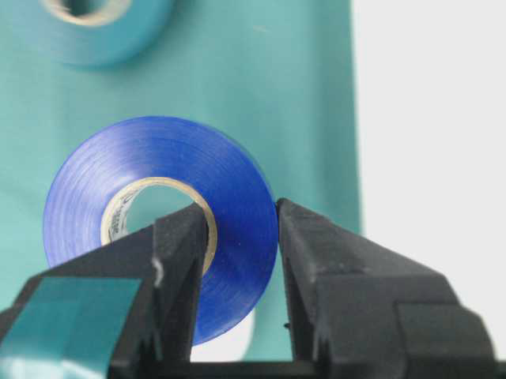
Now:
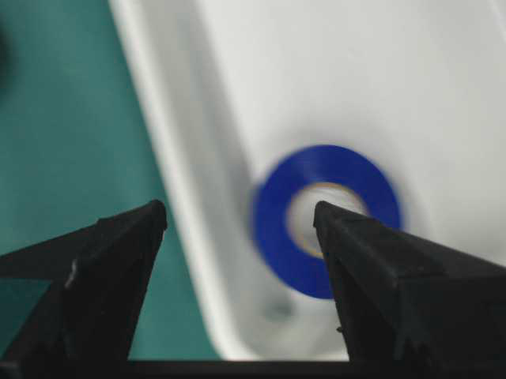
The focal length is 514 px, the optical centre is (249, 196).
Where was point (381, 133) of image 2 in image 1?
out of view
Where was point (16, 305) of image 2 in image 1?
on the gripper
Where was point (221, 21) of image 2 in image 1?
out of view
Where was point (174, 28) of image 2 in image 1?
out of view
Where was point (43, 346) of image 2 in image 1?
on the gripper
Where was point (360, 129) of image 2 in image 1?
out of view
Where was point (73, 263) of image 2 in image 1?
on the gripper
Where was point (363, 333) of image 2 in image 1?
on the gripper
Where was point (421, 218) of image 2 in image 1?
out of view
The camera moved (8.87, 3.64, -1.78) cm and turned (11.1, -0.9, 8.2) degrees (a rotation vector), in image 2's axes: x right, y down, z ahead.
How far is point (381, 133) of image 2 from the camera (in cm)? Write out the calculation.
Same point in image 1: out of view, so can't triangulate
Depth by eye ≈ 27.6 cm
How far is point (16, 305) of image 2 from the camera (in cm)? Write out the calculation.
Same point in image 1: it moves with the camera, so can't triangulate
Depth by eye ≈ 8.0 cm
